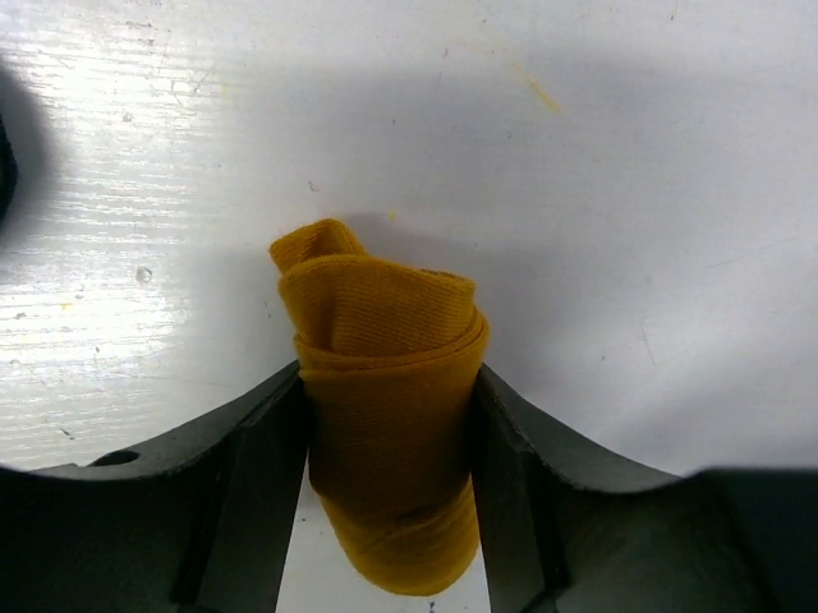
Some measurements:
Distance from the fingertips to the mustard sock @ [377, 307]: 42 millimetres.
